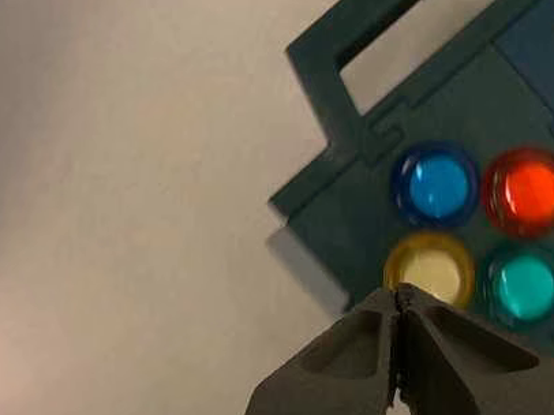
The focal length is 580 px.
Let's figure out how wide the blue button is.
~30 millimetres

